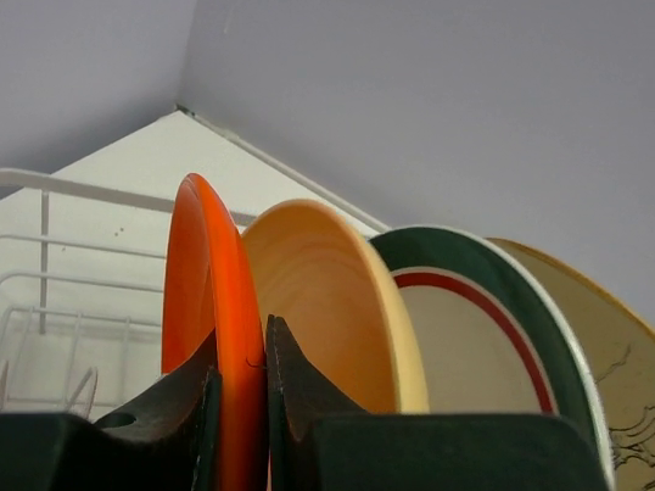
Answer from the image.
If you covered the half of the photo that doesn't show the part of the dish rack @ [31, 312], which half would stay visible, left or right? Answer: left
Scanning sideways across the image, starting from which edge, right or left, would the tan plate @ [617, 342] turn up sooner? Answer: right
